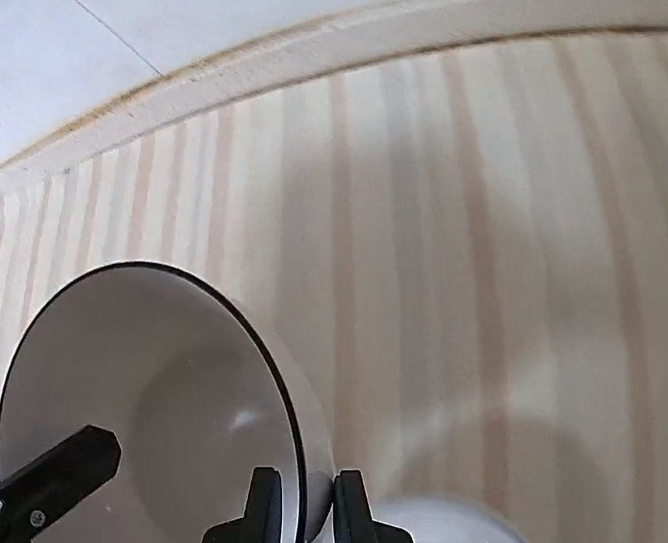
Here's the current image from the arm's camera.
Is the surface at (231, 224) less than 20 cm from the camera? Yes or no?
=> no
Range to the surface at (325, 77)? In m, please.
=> Looks like 0.337 m.
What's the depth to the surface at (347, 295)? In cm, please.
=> About 27.4 cm from the camera.
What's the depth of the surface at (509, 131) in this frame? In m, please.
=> About 0.271 m from the camera.
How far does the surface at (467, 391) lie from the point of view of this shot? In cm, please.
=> I'd estimate 23.4 cm.
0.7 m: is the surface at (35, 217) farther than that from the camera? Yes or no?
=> no
